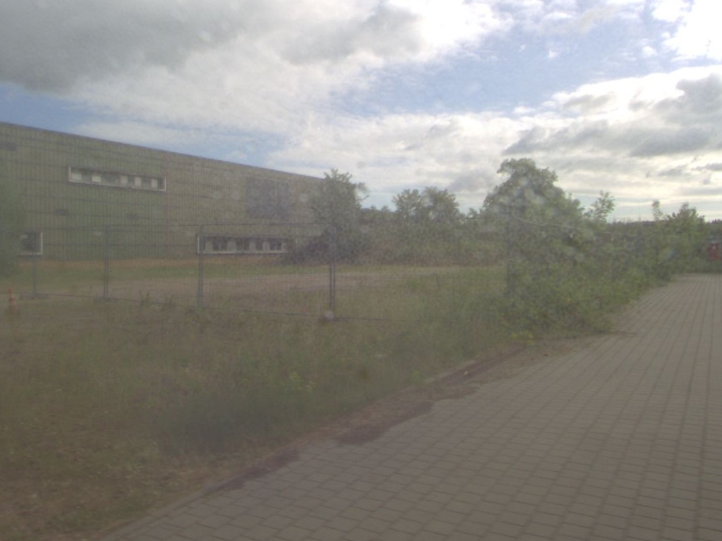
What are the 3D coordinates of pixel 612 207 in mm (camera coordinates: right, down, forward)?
(5432, -1334, 14826)

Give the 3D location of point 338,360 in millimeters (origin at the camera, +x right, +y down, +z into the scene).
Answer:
(-253, 946, 7237)

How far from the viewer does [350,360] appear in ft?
23.7

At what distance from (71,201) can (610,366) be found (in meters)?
50.1

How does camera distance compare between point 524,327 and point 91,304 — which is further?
point 91,304

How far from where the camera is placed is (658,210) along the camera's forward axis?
107 ft

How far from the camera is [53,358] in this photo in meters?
8.72

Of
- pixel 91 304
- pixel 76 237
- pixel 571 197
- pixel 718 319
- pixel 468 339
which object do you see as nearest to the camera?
pixel 468 339

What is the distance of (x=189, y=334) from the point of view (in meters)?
9.89

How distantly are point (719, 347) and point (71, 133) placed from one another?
50642 millimetres

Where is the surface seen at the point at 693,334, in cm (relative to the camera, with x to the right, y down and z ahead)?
(552, 102, 1154)

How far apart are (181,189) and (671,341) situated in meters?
56.5

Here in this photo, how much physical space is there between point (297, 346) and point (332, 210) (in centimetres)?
4742

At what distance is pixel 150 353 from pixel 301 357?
2.25 m

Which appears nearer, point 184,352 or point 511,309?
point 184,352

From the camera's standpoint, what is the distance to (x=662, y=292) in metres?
23.2

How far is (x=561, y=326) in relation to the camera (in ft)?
36.3

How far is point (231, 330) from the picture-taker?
35.2 ft

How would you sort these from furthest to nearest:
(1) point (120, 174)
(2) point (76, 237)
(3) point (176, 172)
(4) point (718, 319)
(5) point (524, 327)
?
(3) point (176, 172) → (1) point (120, 174) → (2) point (76, 237) → (4) point (718, 319) → (5) point (524, 327)

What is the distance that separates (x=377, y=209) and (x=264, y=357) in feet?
190

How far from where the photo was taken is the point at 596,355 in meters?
9.32

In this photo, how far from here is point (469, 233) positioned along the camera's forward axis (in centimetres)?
6780
